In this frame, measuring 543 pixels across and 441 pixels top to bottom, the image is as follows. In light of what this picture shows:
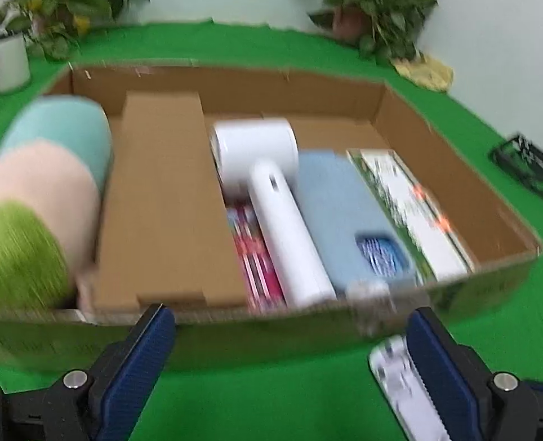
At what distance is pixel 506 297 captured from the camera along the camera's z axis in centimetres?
26.3

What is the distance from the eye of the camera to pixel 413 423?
0.180m

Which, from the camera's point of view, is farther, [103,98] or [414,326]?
[103,98]

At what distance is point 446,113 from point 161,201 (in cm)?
72.1

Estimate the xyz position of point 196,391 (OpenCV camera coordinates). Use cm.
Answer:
(-4.8, 10.8, 19.7)

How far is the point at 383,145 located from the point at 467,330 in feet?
0.980

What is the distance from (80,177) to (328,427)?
0.225 m

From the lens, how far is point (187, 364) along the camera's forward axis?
19.6cm

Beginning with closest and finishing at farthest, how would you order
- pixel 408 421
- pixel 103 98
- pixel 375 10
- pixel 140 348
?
pixel 140 348
pixel 408 421
pixel 103 98
pixel 375 10

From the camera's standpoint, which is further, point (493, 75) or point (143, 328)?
point (493, 75)

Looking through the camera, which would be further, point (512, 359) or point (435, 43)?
point (435, 43)

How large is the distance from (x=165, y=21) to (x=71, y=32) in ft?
1.268

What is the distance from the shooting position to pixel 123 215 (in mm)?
204

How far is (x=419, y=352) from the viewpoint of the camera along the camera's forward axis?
0.311 ft

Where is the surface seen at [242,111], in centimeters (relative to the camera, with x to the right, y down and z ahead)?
(-4.2, -15.3, 47.0)

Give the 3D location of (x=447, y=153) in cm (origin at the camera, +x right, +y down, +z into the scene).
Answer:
(20.4, -7.7, 36.0)

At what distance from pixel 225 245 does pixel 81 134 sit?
0.139m

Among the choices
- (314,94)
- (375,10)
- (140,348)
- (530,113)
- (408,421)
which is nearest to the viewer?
(140,348)

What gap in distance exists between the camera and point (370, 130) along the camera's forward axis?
50.1 centimetres

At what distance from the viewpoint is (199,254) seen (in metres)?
0.193

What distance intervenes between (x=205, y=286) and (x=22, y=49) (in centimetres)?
68.3

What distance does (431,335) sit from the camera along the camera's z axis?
0.089 meters

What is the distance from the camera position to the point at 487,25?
661mm
